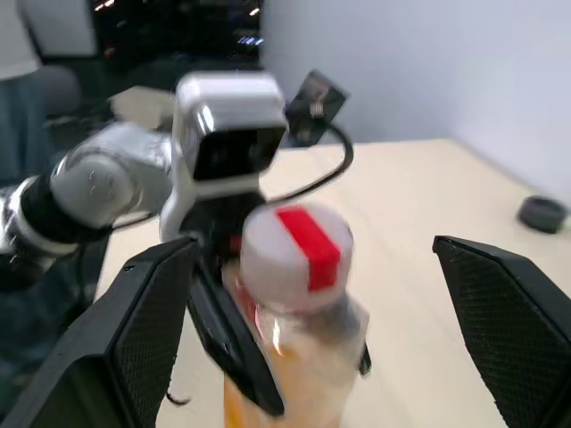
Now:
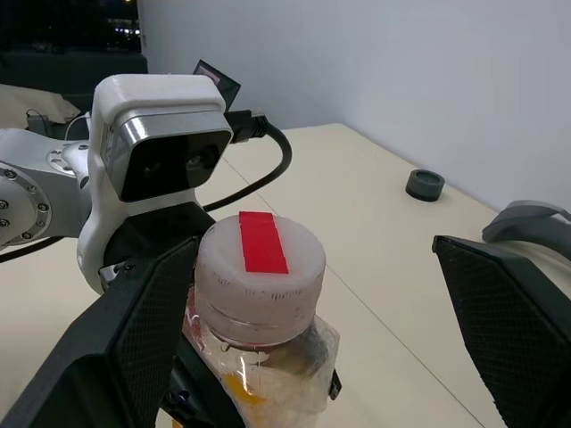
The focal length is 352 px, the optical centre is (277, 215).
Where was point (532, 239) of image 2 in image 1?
out of view
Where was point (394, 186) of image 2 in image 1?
[502, 212]
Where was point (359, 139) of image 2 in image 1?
[469, 157]
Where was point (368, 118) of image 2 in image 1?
[481, 134]
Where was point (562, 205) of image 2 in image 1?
out of view
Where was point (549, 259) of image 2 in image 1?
out of view
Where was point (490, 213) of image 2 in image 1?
out of view
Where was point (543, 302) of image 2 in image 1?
on the gripper
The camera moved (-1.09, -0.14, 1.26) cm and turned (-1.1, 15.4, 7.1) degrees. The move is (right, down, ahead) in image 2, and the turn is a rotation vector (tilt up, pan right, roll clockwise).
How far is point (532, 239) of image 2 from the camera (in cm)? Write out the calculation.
Same point in image 1: out of view, so can't triangulate
Estimated depth ≈ 48.9 cm
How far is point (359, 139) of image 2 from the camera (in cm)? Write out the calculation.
Same point in image 1: (469, 157)
Lens distortion: small
Corrected for the turn = (469, 157) rotated by (1.1, -15.4, -7.1) degrees = (352, 140)
Parallax in x = 352 - 359 = -7 px, too small to triangulate
Estimated depth ≈ 81.9 cm
